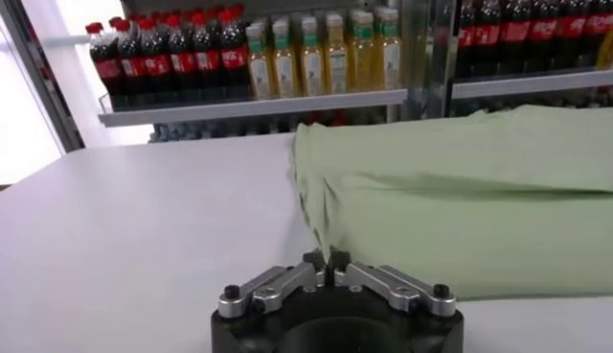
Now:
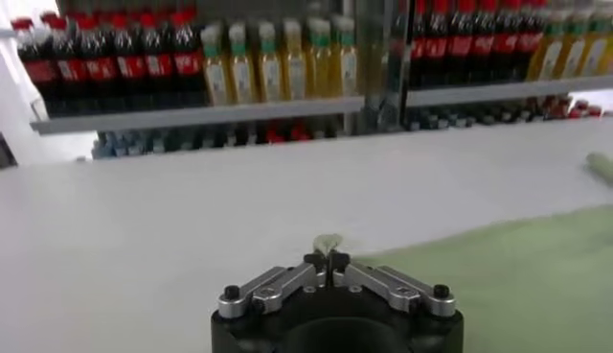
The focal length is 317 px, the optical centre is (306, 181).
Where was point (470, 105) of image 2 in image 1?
[526, 97]
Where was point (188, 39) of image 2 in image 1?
[234, 35]
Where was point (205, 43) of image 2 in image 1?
[250, 39]
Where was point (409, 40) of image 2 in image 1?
[456, 28]
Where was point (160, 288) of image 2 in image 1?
[195, 256]
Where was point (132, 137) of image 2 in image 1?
[183, 129]
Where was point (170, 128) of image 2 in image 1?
[216, 120]
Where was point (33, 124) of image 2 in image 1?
[100, 116]
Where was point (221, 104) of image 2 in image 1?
[264, 97]
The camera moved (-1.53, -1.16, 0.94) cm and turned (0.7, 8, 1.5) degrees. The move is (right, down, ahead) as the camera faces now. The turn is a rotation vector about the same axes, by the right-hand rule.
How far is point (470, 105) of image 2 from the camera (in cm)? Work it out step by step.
In image 1: (526, 97)
Lens distortion: small
With the camera's turn undone = (526, 97) rotated by (-0.7, -8, -1.5) degrees = (463, 103)
Parallax in x = 463 − 470 = -7 px, too small to triangulate
Depth ≈ 119.2 cm
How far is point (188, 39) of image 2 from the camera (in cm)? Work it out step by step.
In image 1: (234, 35)
Lens distortion: small
With the camera's turn undone = (234, 35) rotated by (-0.7, -8, -1.5) degrees = (182, 36)
Parallax in x = 182 − 188 = -6 px, too small to triangulate
Depth ≈ 79.1 cm
